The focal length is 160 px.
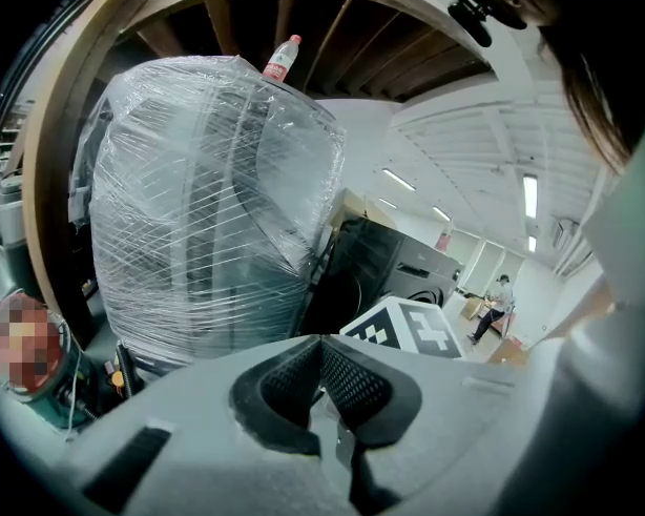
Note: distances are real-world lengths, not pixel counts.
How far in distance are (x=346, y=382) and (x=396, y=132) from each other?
3.292 meters

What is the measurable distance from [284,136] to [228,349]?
56.9cm

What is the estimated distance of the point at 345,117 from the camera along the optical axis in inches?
54.42

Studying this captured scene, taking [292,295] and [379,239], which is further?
[379,239]

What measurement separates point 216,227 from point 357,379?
32.6 cm

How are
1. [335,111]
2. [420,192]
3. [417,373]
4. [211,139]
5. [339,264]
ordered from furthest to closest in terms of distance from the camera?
[420,192] → [335,111] → [339,264] → [211,139] → [417,373]

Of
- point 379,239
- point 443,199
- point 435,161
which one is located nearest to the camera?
point 379,239

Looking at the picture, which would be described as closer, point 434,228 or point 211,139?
point 211,139

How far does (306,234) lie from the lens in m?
0.413

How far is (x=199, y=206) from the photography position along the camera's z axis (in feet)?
0.797

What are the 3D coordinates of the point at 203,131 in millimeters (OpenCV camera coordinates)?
(-208, -222, 193)

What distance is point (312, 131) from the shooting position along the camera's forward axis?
291mm

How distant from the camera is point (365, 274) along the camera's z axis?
2.181ft

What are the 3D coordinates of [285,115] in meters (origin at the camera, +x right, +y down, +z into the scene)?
(-0.072, -0.283, 0.246)

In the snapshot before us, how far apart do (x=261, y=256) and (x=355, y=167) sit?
1829 millimetres

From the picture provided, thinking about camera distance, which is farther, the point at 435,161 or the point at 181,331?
the point at 435,161

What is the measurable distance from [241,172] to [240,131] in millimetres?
78

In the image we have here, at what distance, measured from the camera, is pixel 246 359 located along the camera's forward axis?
7.3 cm

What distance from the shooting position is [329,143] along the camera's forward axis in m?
0.329

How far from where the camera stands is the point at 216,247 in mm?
286

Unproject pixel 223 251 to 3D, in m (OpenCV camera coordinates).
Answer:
(-0.204, -0.013, 0.295)

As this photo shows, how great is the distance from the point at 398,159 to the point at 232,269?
4177mm

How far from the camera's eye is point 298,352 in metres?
0.084
